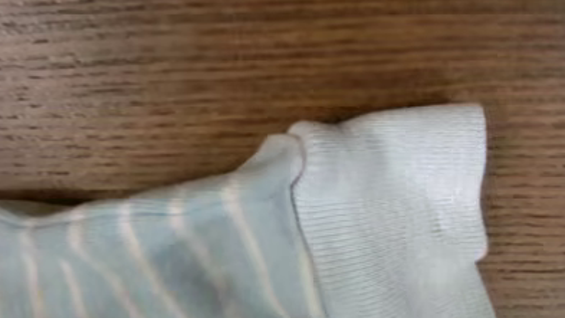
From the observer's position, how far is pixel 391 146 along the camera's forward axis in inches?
3.28

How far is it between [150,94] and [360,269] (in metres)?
0.052

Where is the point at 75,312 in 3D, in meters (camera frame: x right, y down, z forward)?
(-0.044, 0.033, 0.100)

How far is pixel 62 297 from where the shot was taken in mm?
99

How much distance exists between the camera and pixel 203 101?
9.0 centimetres

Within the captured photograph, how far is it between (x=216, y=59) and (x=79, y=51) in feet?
0.084

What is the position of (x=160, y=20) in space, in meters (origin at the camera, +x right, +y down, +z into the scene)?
(-0.022, -0.025, 0.087)

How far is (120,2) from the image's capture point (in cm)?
8.7

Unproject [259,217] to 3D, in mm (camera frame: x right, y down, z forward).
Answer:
(-4, 11, 89)

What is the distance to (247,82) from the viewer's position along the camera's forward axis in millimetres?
88

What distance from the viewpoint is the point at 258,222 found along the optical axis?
89 millimetres

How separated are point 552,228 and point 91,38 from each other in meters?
0.096

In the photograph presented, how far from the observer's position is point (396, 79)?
3.37 inches

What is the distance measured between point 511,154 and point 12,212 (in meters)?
0.099

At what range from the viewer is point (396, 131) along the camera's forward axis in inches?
3.27

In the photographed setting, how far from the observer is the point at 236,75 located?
3.47 inches

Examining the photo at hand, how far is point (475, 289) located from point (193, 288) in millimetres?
57

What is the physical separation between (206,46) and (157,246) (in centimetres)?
4.0
